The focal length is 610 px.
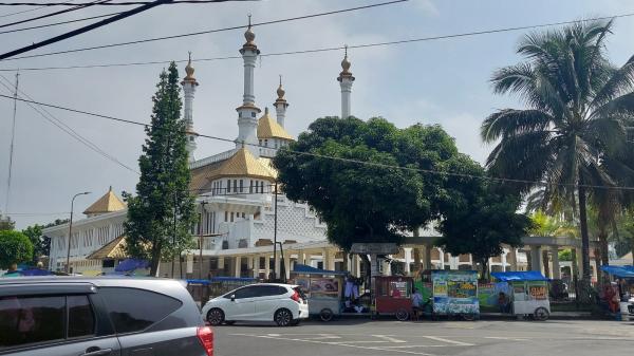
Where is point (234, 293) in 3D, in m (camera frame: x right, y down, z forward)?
(-2.95, 4.09, 21.62)

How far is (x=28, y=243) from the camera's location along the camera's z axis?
2977 inches

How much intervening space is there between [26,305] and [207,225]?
5631cm

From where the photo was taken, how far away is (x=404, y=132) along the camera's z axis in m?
31.6

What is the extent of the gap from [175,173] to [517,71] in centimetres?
2054

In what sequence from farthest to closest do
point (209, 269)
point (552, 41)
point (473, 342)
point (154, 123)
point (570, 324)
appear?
point (209, 269), point (154, 123), point (552, 41), point (570, 324), point (473, 342)

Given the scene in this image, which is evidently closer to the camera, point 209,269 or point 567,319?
point 567,319

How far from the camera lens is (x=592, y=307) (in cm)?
2881

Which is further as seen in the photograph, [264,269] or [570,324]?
[264,269]

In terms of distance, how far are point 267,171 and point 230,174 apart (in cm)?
461

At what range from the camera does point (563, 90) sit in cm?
2986

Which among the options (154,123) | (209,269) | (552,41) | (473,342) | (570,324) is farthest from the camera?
(209,269)

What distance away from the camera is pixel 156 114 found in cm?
3716

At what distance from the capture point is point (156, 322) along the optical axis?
18.1ft

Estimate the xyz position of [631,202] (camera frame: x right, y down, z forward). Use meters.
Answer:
(15.11, 1.17, 29.27)

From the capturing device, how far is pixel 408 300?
2552 cm

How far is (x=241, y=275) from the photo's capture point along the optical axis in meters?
56.3

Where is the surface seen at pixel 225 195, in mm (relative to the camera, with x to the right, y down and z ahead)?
(-8876, 1745, 59125)

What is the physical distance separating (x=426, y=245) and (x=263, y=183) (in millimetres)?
31524

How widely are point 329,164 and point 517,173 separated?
9.39 meters

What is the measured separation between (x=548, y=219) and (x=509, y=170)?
20.9m

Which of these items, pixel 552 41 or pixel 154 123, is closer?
pixel 552 41

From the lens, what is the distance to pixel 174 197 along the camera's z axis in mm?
36969
